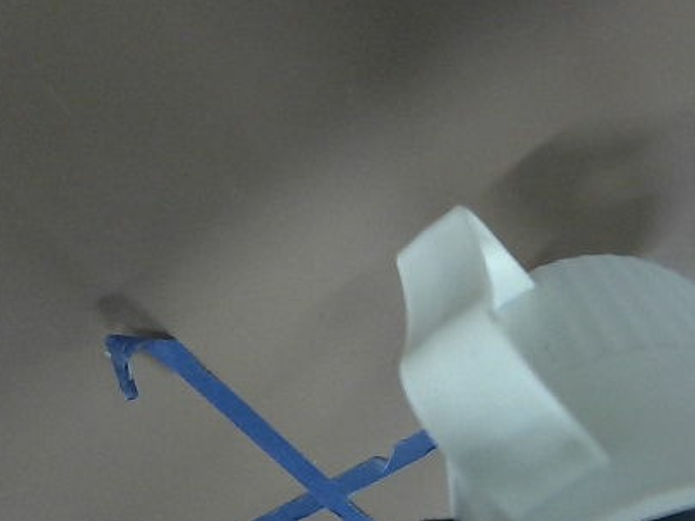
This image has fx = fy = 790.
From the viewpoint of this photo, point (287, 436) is 273 mm away.
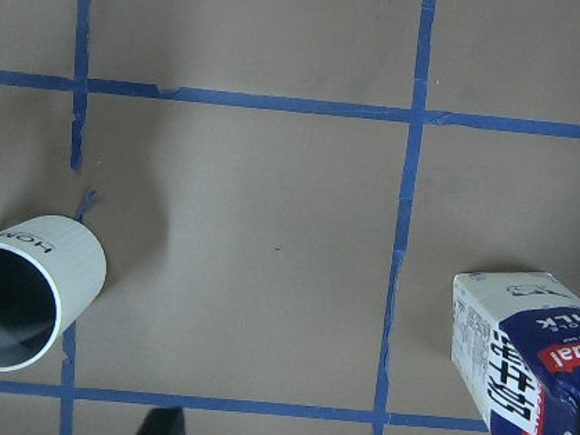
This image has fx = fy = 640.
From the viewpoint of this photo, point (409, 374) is 503 mm away.
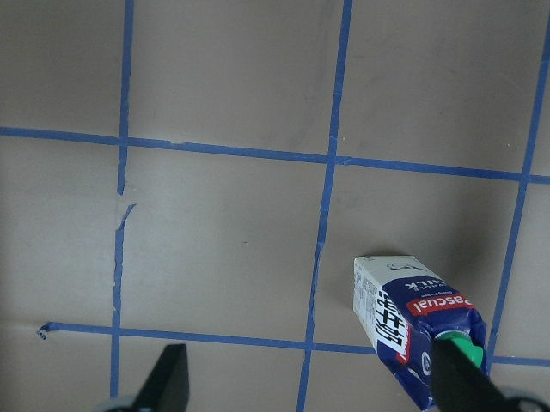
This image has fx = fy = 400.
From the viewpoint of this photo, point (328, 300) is 500 mm away.
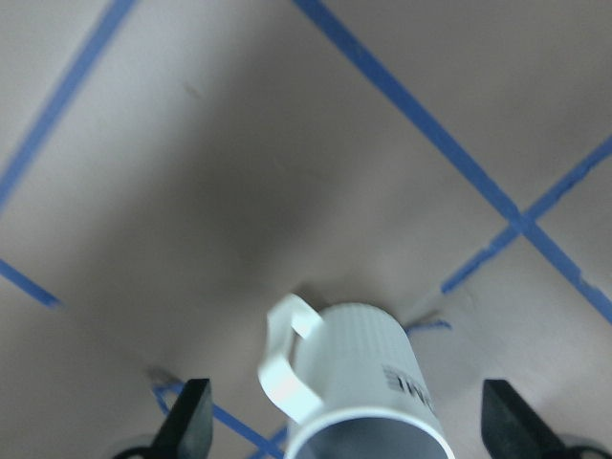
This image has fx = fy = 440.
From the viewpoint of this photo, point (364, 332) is 256 mm away.
